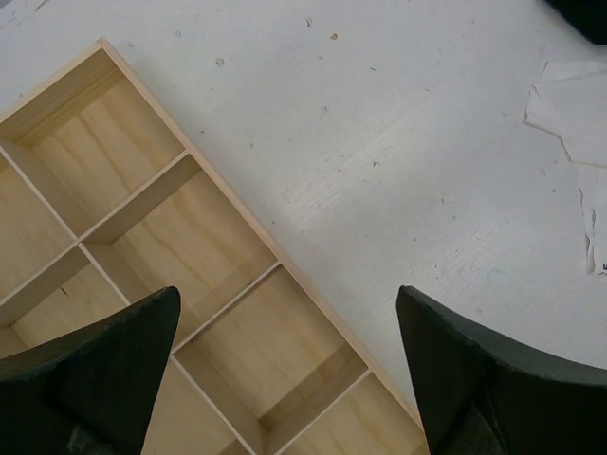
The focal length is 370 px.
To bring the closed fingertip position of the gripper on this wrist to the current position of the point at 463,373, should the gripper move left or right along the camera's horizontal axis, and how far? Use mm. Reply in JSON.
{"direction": "right", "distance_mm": 45}

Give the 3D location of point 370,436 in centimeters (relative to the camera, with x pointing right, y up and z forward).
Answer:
(5.2, -17.7, 31.6)

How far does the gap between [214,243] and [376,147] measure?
0.167m

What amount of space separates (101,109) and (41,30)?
9.0cm

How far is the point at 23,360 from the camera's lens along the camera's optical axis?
77mm

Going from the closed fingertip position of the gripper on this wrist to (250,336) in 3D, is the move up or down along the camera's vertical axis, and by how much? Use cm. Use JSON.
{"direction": "down", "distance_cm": 6.7}

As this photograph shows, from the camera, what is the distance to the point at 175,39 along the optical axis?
332mm

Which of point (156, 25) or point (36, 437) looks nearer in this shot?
point (36, 437)

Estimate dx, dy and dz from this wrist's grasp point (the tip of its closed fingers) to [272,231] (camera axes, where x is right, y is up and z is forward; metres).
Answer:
(-0.024, 0.023, 0.179)

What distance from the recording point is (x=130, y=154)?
1.061ft

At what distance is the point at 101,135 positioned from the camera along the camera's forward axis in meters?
0.323

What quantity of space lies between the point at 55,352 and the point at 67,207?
10.54 inches

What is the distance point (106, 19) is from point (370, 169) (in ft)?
0.899

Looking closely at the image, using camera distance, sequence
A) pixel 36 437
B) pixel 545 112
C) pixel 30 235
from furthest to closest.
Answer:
pixel 545 112 > pixel 30 235 > pixel 36 437

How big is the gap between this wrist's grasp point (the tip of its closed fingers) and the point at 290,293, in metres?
0.177

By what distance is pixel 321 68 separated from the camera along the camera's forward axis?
1.106ft

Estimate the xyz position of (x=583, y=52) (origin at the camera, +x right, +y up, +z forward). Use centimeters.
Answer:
(26.2, 17.0, 34.9)

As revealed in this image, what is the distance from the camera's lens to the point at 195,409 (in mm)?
311

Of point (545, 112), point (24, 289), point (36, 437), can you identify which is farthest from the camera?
point (545, 112)

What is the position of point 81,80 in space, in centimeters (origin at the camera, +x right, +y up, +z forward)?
(-18.7, 12.3, 29.8)

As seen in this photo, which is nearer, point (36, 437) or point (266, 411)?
point (36, 437)

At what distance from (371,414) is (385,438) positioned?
2.4 centimetres

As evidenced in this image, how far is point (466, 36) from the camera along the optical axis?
34.5 cm

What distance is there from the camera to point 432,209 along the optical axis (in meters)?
0.334

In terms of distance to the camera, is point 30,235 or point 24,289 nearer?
point 24,289

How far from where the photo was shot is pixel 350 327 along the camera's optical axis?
12.75 inches

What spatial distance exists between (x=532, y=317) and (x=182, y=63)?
392mm
